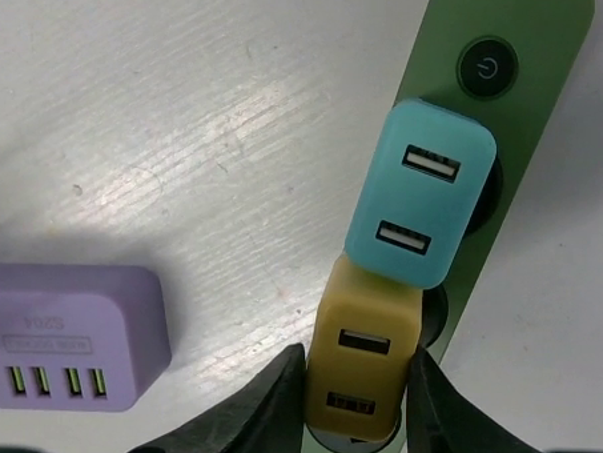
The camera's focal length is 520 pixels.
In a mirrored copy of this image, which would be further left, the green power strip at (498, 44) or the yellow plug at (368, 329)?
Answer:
The green power strip.
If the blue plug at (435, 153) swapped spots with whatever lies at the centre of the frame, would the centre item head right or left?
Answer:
Right.
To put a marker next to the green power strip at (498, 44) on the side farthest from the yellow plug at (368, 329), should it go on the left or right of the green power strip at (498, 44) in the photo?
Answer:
Right.
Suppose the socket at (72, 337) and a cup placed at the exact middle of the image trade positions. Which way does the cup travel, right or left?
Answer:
Left.
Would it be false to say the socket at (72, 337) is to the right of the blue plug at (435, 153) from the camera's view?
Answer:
Yes.
